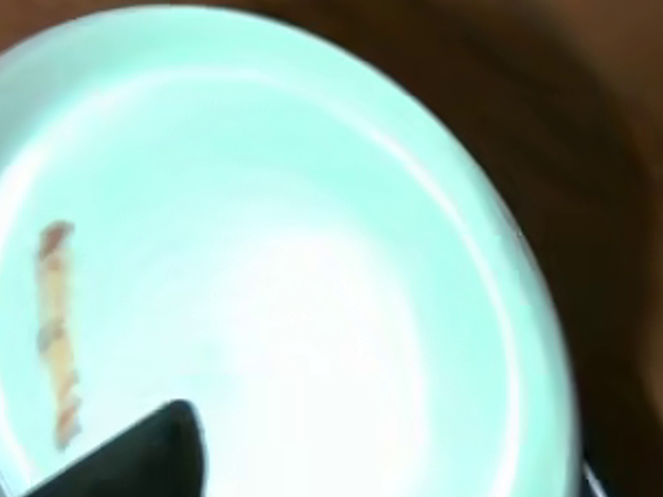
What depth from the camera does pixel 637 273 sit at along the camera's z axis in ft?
0.632

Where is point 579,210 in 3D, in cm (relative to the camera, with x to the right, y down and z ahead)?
(7.2, -1.1, 19.7)

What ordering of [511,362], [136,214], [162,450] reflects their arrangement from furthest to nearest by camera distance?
[136,214] → [511,362] → [162,450]

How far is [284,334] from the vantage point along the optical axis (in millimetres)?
209

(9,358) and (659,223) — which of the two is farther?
(9,358)

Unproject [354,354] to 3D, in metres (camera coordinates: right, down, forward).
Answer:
(0.007, 0.029, 0.202)

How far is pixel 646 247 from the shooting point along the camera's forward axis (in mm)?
192

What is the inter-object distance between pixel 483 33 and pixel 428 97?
25 millimetres

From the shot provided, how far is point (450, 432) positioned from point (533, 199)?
2.75 inches

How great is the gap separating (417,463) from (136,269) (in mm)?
100

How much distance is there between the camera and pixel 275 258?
0.678ft

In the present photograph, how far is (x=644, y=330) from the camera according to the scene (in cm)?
19.2

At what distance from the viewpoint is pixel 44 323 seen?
0.233 metres

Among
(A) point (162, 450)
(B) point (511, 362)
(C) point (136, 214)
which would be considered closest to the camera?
(A) point (162, 450)

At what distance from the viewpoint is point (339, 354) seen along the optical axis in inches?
8.02

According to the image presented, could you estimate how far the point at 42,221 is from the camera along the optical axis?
0.227 meters

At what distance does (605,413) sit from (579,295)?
34 mm

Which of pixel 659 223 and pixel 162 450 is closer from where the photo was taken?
pixel 162 450

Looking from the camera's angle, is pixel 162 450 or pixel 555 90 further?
pixel 555 90

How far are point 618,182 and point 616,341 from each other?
0.150 ft

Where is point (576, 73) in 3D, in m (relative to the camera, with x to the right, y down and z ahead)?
(0.071, -0.051, 0.196)

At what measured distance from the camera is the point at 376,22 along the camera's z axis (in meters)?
0.212
